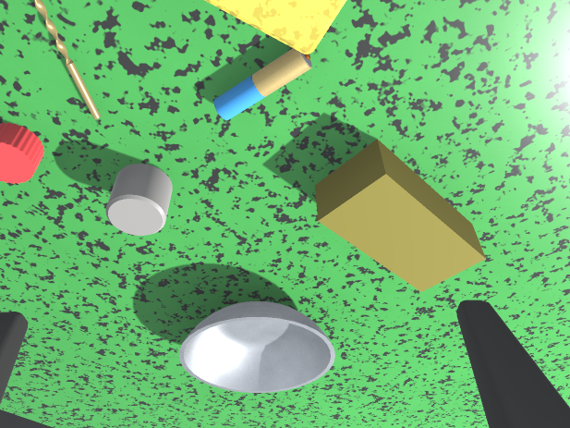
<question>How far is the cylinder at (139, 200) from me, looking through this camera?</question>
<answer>about 22.2 cm</answer>
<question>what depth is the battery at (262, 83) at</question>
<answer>about 19.7 cm</answer>
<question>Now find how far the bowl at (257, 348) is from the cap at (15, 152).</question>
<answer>about 21.8 cm</answer>
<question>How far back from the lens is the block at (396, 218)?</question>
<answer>about 23.3 cm</answer>
